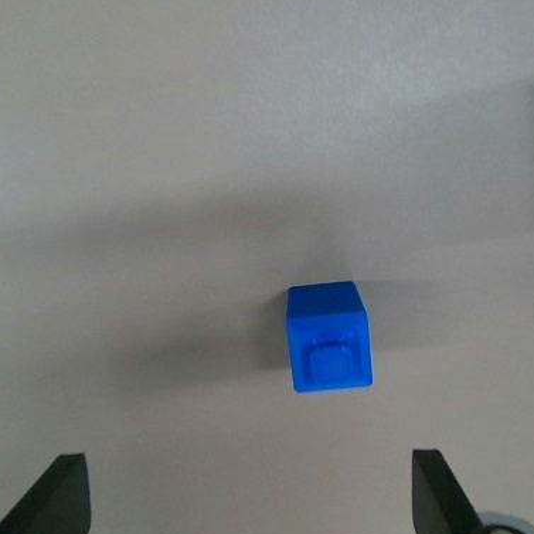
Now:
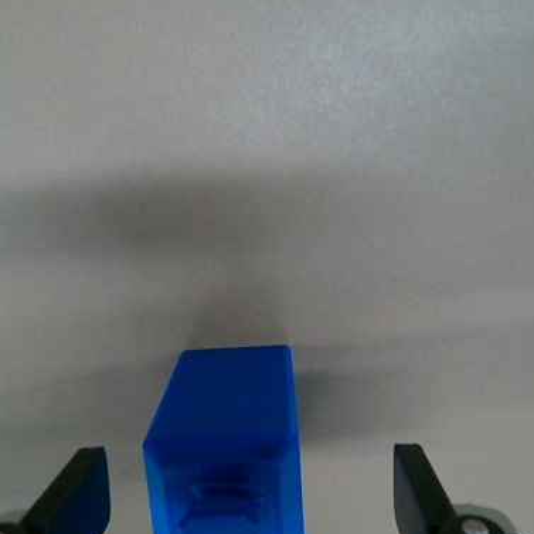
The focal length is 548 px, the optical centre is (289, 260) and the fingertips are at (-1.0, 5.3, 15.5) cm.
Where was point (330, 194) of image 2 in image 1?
[374, 189]
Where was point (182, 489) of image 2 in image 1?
[307, 342]
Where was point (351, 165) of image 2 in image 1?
[387, 170]
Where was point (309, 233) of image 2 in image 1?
[363, 212]
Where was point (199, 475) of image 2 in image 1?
[315, 336]
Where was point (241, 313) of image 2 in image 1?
[324, 263]
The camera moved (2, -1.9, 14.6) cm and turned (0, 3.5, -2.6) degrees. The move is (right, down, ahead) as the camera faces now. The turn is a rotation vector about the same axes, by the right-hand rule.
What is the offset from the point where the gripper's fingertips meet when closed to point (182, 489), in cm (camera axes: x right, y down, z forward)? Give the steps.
Same point in image 1: (307, 342)
Lens distortion: small
With the camera's turn undone = (307, 342) rotated by (0, -3.5, 2.6) degrees = (270, 342)
Parallax in y = 342 - 489 = -147 px
Pixels from centre = 342 - 260 = 82 px
Depth = (focal length · move down - pixels from centre · move ahead) / parallax = (548 · (-1.9) - 82 · 14.6) / (-147) = (-1041.2 - 1197.2) / (-147) = -2238.4 / (-147) = 15.2 cm
Right of the camera = (x - centre x) · depth / focal length = (182 - 289) · 15.2 / 548 = -3.0 cm
Down from the camera = (y - centre y) · depth / focal length = (489 - 260) · 15.2 / 548 = 6.4 cm
Offset = (right, down, depth) - fingertips = (-3.0, 6.4, 15.2) - (-1.0, 5.3, 15.5) = (-2.0, 1.1, -0.3) cm
Between the fingers? maybe
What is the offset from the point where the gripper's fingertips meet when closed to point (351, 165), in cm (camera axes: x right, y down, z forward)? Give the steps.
Same point in image 1: (387, 170)
Lens distortion: small
With the camera's turn undone = (387, 170) rotated by (0, -3.5, 2.6) degrees = (357, 175)
Parallax in y = 175 - 165 = 10 px
Pixels from centre = 175 - 260 = -85 px
Depth = (focal length · move down - pixels from centre · move ahead) / parallax = (548 · (-1.9) - (-85) · 14.6) / 10 = (-1041.2 - (-1241)) / 10 = 199.8 / 10 = 20.0 cm
Right of the camera = (x - centre x) · depth / focal length = (351 - 289) · 20.0 / 548 = 2.3 cm
Down from the camera = (y - centre y) · depth / focal length = (165 - 260) · 20.0 / 548 = -3.5 cm
Offset = (right, down, depth) - fingertips = (2.3, -3.5, 20.0) - (-1.0, 5.3, 15.5) = (3.3, -8.8, 4.5) cm
Between the fingers? no
